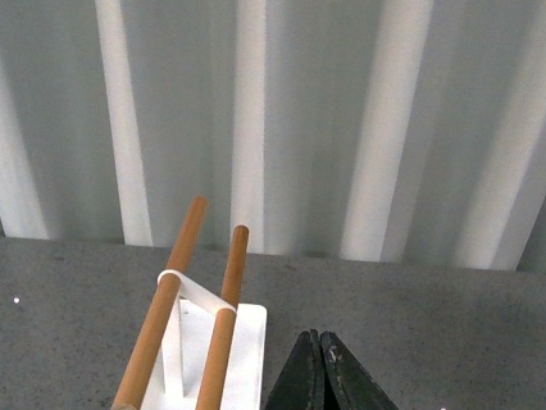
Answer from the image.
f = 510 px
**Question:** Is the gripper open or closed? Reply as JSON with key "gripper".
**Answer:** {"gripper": "closed"}

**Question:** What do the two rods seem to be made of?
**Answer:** Wood

**Question:** What's the depth to the point at (121, 95)?
**Answer:** 55.1 cm

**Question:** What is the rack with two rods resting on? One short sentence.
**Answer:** The rack is resting on a dark grey surface.

**Question:** What's the camera's distance to the desktop at (495, 352)?
**Answer:** 52.2 cm

